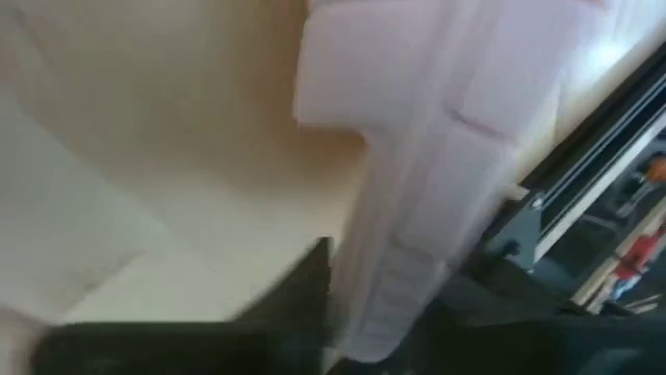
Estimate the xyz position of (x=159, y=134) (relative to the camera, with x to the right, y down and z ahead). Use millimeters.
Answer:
(-47, -15, 94)

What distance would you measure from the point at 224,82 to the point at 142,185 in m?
0.04

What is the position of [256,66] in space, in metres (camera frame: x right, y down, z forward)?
(-0.021, -0.037, 0.100)

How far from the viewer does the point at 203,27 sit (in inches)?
3.48

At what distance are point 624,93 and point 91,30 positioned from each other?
367mm

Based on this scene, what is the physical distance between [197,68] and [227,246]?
0.06 meters

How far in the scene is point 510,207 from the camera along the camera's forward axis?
22.9 cm

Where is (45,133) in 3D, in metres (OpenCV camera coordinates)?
(-0.068, -0.013, 0.080)

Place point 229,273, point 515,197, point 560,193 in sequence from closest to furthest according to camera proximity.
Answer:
point 229,273 < point 515,197 < point 560,193

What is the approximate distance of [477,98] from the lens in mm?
60

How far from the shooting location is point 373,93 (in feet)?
0.20

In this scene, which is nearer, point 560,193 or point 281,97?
point 281,97

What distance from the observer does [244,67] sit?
3.88 inches

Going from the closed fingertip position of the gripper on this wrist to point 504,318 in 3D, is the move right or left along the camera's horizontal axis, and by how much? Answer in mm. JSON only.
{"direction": "right", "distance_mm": 20}

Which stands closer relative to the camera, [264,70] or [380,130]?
[380,130]

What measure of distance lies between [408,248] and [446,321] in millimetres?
16

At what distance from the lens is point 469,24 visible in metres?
0.06

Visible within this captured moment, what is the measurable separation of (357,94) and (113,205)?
3.08 inches

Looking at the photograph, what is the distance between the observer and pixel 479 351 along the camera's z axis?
0.176ft

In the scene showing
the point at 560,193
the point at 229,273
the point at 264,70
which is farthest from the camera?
the point at 560,193

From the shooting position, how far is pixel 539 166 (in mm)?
255

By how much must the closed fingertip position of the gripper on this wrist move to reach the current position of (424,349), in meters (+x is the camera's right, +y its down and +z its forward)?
(0.011, 0.018, -0.034)

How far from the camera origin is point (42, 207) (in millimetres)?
86

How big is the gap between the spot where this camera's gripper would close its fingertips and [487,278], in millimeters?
155

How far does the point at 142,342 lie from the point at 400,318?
0.06 metres

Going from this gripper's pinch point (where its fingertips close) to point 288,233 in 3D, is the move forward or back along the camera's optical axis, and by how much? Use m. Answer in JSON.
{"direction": "forward", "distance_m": 0.031}

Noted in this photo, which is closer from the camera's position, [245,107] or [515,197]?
[245,107]
